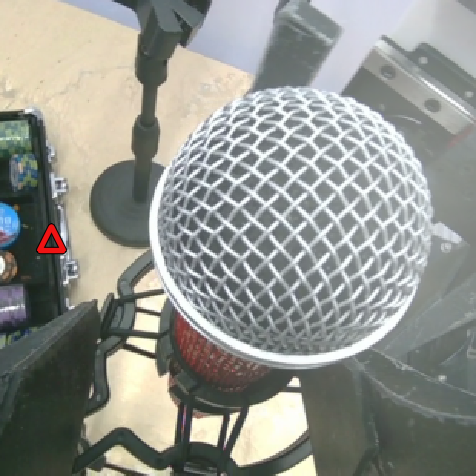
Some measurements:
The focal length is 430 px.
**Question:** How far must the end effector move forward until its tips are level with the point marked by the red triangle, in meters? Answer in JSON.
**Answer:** {"value_m": 0.203}

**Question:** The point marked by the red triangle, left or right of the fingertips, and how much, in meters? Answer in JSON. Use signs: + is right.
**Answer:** {"right_m": -0.157}

